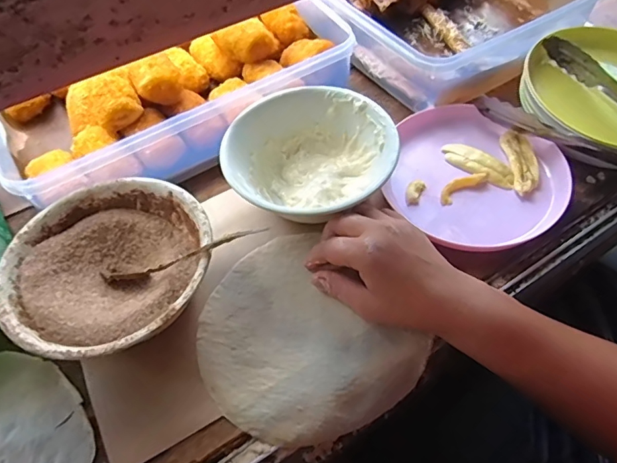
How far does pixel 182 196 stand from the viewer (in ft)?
1.317

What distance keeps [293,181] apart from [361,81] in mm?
181

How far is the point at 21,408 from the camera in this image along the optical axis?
1.207 ft

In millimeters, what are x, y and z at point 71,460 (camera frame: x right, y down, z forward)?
(-164, 160, 343)

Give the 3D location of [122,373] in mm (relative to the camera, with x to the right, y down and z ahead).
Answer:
(-142, 110, 375)

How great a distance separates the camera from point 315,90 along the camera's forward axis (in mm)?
467

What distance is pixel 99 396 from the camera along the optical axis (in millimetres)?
367

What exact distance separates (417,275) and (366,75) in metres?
0.309

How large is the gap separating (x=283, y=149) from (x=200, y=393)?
247 millimetres

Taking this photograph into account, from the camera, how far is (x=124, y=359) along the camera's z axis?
381 millimetres

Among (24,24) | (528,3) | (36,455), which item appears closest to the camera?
(24,24)

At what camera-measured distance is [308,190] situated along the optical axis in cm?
45.8

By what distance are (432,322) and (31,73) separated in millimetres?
300

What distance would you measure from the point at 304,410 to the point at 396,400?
7.2cm

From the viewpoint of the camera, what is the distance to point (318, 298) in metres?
0.394

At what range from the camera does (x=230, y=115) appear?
0.505 metres

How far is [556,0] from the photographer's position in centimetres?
56.6

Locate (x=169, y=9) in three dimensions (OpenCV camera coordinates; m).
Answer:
(-0.031, -0.051, 0.110)

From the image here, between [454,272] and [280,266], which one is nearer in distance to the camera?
[454,272]

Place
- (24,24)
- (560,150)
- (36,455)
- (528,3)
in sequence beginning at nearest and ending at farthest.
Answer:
1. (24,24)
2. (36,455)
3. (560,150)
4. (528,3)

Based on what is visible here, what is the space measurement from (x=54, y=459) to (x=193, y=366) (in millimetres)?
108

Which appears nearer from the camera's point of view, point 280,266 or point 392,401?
point 392,401

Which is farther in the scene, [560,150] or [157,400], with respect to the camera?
[560,150]
